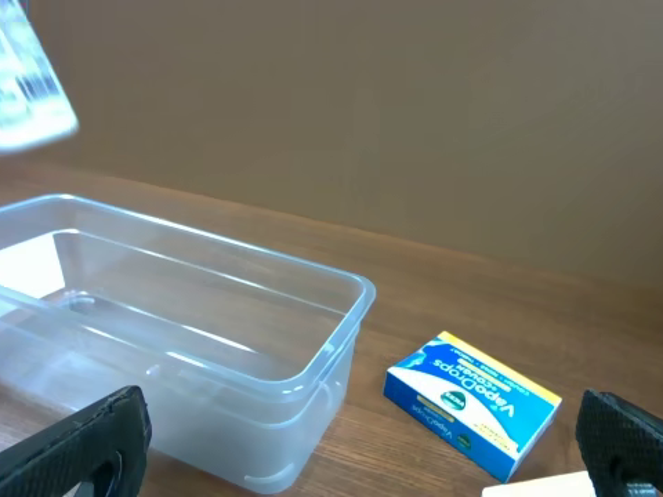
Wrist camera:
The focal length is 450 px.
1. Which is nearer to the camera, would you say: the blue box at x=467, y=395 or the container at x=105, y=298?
the blue box
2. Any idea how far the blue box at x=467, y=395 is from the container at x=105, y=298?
approximately 34.6 cm
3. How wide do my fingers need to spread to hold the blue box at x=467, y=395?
approximately 11.0 cm
